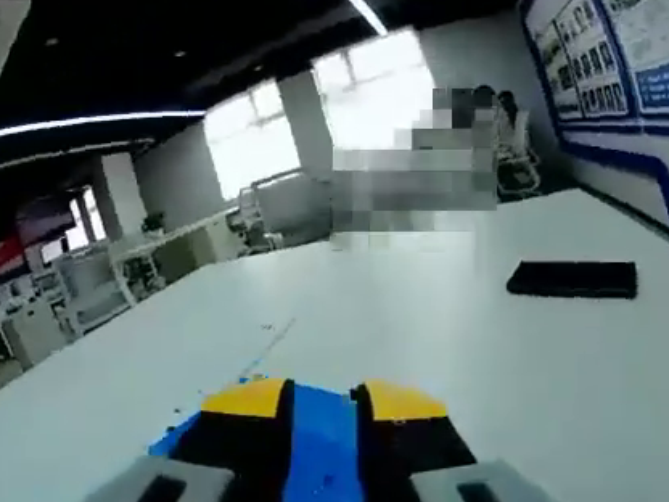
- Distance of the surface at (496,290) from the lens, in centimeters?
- roughly 40.1 centimeters
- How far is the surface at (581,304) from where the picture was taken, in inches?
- roughly 11.6 inches
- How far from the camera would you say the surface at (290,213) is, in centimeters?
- roughly 210.8 centimeters
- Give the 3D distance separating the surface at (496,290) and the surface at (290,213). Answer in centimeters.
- roughly 179.8 centimeters
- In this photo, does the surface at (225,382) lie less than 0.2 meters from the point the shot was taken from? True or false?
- false
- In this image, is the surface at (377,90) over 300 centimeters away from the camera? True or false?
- true
